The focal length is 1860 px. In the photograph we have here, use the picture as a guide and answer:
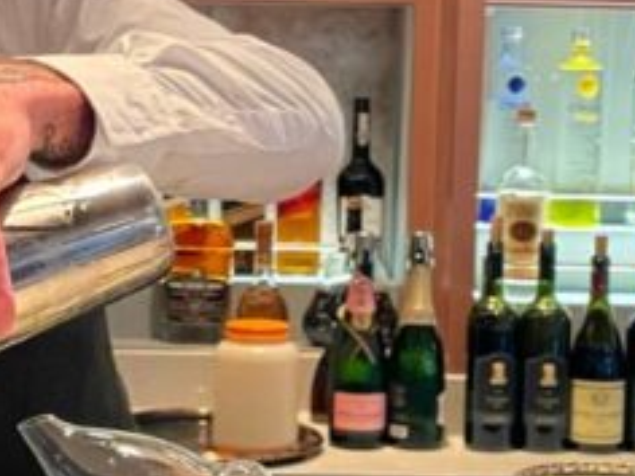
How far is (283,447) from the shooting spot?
2.68 m

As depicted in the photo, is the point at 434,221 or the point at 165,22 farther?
the point at 434,221

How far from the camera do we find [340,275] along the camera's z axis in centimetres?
315

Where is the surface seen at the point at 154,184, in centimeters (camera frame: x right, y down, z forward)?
(-10, -3, 109)

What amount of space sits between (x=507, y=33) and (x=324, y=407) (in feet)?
2.40

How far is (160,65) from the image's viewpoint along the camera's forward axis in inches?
46.2

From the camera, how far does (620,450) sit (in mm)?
2831

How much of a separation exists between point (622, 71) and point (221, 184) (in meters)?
2.15

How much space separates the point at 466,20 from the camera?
294cm

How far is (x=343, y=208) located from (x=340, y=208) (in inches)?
1.5

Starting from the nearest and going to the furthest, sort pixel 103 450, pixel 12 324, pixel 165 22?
pixel 12 324
pixel 103 450
pixel 165 22

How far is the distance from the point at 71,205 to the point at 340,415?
1804mm

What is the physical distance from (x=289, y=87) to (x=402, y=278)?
6.13 ft

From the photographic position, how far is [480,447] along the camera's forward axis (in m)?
2.79

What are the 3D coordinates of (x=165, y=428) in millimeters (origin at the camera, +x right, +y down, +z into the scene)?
(-233, 293, 2839)

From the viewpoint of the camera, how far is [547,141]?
3.23 metres

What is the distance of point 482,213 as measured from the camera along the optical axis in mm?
3095

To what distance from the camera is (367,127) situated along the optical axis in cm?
314

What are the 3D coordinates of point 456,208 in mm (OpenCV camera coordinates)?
(219, -47, 2974)

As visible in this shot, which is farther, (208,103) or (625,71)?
(625,71)

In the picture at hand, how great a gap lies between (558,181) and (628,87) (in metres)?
0.21

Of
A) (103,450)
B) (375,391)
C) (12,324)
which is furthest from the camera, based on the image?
(375,391)

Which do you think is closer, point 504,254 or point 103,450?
point 103,450
